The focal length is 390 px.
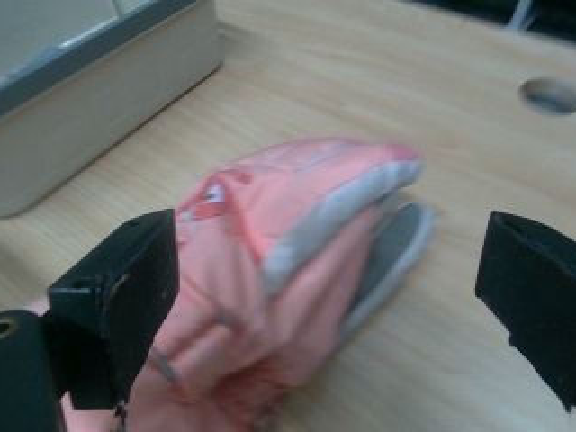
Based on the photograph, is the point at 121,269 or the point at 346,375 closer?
the point at 121,269

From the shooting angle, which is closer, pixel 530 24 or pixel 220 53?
pixel 220 53

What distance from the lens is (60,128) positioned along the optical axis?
27.0 centimetres

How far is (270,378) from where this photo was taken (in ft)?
0.544

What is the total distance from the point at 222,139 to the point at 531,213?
0.232 meters

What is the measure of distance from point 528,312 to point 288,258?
0.088m

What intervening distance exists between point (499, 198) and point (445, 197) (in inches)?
1.43

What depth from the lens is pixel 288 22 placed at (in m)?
0.422

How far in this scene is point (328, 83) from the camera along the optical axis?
0.355 meters

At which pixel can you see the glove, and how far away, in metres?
(287, 270), 0.153 metres

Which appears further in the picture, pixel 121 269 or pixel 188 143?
pixel 188 143

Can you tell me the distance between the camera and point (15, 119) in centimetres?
24.2

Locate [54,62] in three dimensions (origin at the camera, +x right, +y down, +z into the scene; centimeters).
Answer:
(-14.5, -9.6, 24.3)

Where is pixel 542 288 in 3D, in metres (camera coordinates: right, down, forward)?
(0.049, 0.014, 0.074)

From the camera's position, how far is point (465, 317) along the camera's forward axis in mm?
220

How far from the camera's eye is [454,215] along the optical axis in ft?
0.860

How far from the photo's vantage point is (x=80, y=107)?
0.898ft

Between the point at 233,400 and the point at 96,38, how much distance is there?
23.8cm
